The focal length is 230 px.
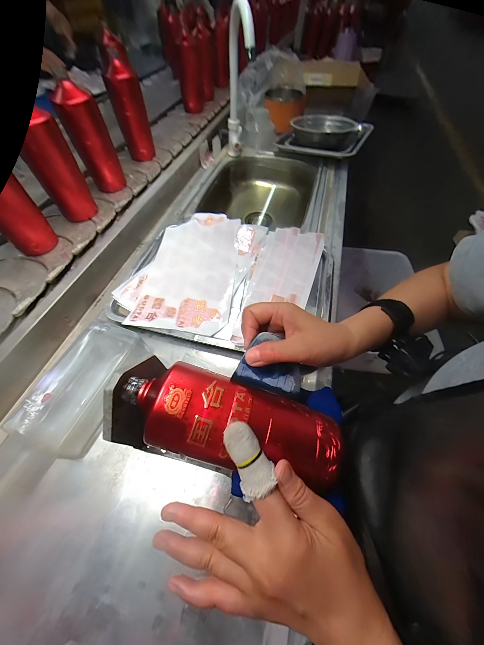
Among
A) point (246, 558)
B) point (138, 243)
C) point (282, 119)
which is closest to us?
point (246, 558)

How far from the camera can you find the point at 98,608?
9.10 inches

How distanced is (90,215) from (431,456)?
2.369 ft

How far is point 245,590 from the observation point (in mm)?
171

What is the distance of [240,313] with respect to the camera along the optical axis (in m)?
0.421

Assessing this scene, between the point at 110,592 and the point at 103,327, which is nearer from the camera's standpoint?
the point at 110,592

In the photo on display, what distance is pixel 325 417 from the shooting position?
0.243m

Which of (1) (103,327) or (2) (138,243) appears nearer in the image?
(1) (103,327)

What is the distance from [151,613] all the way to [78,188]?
2.265 ft

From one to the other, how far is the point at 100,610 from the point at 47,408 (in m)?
0.215

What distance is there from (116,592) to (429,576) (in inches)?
11.63

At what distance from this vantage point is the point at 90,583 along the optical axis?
0.791ft

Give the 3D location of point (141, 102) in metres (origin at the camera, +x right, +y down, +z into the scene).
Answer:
(-0.253, -0.553, 0.583)

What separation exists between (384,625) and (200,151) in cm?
97.6

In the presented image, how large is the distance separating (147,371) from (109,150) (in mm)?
565

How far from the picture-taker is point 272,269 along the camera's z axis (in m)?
0.478

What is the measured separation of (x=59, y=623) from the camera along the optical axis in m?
0.227

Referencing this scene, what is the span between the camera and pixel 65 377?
1.037 feet

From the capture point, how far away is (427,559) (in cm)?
19.8

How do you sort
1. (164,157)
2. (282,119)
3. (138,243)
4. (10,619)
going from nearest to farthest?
(10,619), (138,243), (164,157), (282,119)

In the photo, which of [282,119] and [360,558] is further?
[282,119]

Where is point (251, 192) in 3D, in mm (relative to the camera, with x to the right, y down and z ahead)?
(31, -409, 728)

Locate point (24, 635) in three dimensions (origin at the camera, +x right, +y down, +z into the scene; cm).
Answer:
(-21.0, 30.3, 22.4)
